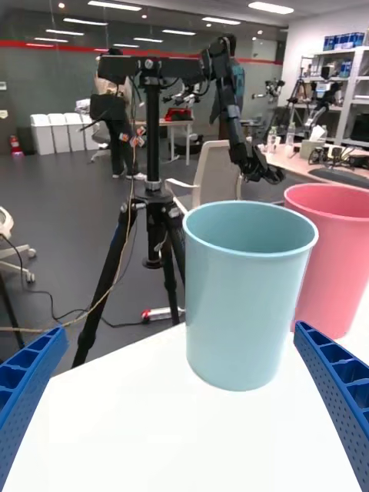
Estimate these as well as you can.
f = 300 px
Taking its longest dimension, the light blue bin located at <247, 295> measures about 27 cm.
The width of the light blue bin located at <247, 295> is 14 cm.
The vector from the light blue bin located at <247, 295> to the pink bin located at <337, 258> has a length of 18 cm.
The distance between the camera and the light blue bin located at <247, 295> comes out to 33 cm.
